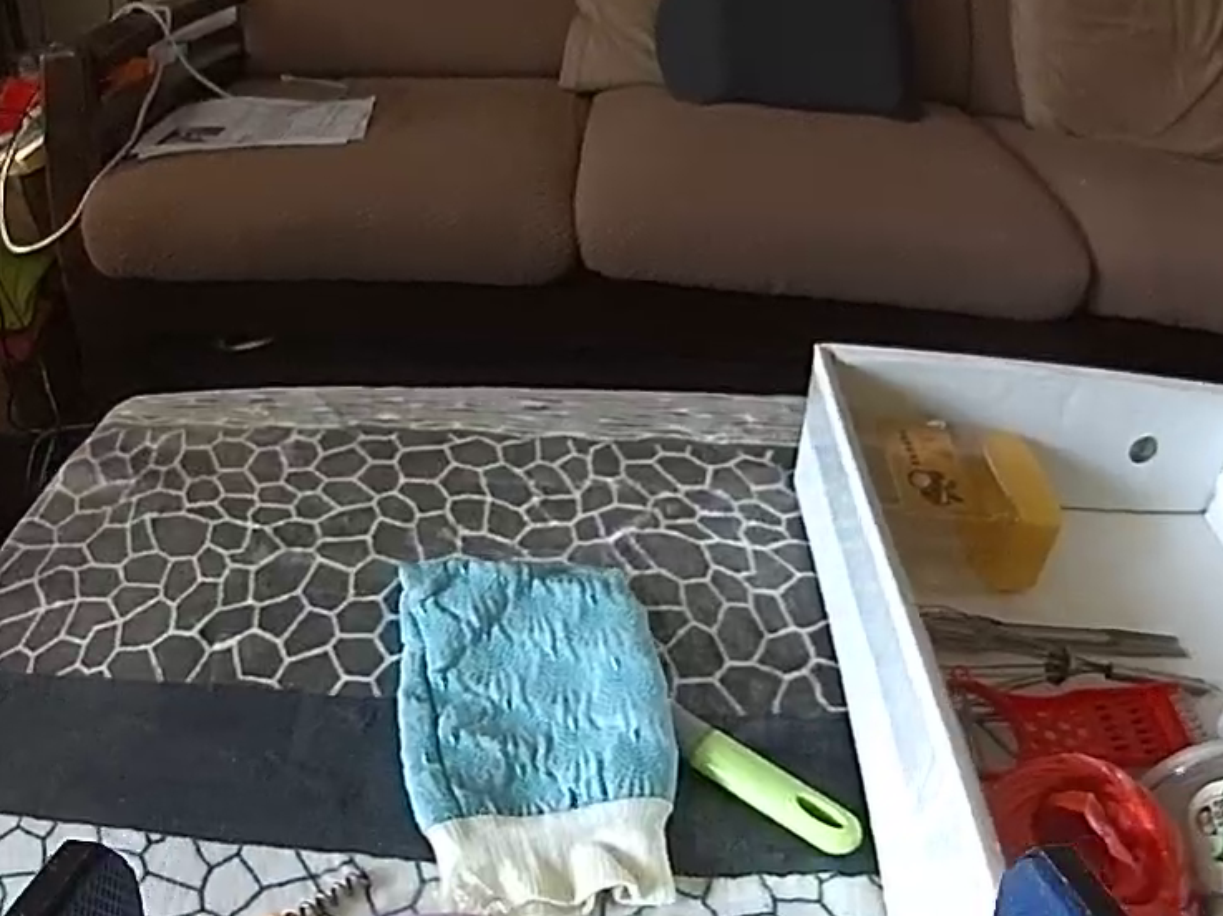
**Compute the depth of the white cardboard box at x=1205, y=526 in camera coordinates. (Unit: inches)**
23.7

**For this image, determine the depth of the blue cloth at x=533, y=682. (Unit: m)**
0.480

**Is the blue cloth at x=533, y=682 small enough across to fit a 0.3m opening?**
Yes.

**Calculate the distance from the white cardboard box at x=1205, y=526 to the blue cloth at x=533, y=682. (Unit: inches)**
18.6

